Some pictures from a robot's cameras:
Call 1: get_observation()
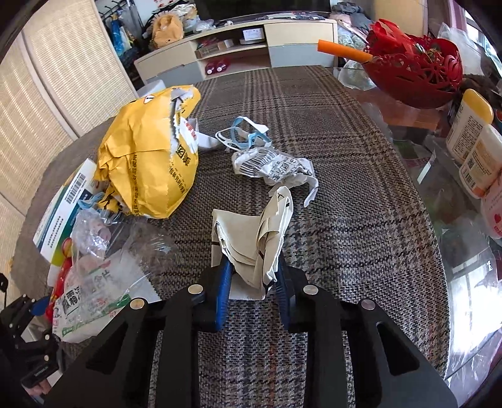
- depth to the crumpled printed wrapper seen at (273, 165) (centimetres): 14.5
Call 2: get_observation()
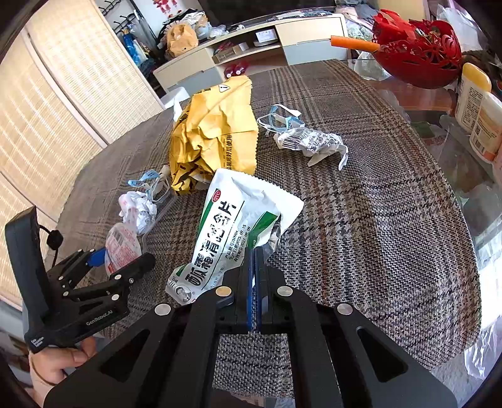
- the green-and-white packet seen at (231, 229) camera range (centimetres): 13.6
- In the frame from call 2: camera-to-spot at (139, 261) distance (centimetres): 15.4
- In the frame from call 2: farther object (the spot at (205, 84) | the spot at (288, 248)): spot at (205, 84)
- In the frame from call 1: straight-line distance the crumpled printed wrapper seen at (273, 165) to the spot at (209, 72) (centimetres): 149.7
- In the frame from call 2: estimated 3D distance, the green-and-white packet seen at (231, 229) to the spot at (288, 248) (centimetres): 4.5
